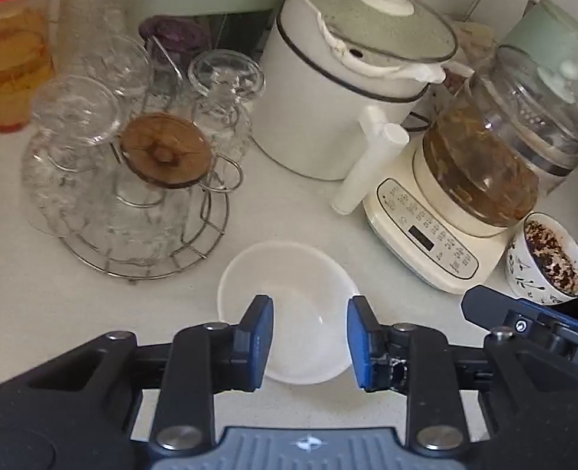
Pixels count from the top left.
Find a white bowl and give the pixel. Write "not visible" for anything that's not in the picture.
(x=289, y=317)
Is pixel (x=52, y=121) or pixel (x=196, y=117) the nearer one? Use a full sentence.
Between pixel (x=52, y=121) and pixel (x=196, y=117), the one more in the foreground is pixel (x=52, y=121).
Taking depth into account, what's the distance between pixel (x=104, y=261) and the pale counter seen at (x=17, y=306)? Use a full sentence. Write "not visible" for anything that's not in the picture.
The direct distance between pixel (x=104, y=261) and the pale counter seen at (x=17, y=306) works out to 85mm.
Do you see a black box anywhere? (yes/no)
No
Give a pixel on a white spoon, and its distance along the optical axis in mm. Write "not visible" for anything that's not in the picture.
not visible
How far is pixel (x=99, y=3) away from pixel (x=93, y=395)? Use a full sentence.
Pixel (x=99, y=3) and pixel (x=93, y=395) are 390mm apart.
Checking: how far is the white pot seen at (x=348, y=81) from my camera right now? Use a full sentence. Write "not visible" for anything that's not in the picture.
The distance between the lens and the white pot seen at (x=348, y=81) is 370mm.
